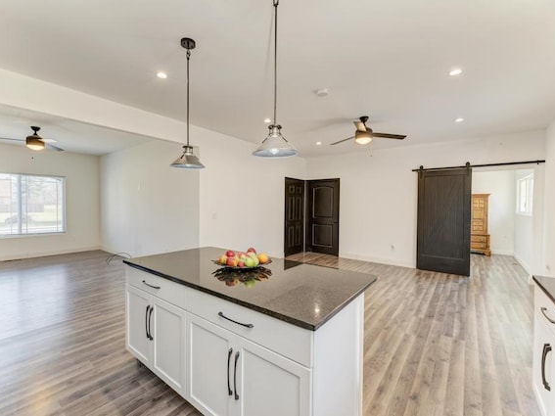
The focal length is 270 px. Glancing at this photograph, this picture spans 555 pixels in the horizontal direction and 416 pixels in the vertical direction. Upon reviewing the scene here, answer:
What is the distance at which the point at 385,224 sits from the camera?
21.0 ft

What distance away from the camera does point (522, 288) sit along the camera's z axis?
4.63 meters

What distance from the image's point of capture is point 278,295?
4.96 ft

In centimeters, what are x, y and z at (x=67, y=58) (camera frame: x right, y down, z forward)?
(-195, -139, 238)

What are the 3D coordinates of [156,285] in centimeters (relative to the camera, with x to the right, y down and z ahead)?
(-91, 58, 197)

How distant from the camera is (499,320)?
134 inches

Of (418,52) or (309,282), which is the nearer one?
(309,282)

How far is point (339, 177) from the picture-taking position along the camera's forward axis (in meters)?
7.07

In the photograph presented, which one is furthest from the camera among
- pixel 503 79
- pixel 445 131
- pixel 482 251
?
pixel 482 251

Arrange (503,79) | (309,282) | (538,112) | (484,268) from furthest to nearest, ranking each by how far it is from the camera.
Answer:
(484,268) > (538,112) > (503,79) > (309,282)

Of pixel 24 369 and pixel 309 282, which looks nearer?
pixel 309 282

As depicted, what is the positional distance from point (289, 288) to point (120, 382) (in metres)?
1.66

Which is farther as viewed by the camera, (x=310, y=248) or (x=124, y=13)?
(x=310, y=248)

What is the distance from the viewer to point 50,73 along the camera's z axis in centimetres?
266

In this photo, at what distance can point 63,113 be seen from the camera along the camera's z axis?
2.98m

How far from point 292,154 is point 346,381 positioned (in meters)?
1.53

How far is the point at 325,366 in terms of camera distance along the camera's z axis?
1318 mm

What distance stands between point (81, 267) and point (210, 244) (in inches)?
119

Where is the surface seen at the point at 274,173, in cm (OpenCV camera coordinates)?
(-9, -83, 649)

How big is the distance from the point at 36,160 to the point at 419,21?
828 centimetres

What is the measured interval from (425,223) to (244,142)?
13.5 ft

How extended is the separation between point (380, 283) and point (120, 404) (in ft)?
13.6

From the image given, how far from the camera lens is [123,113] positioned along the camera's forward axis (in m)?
3.57
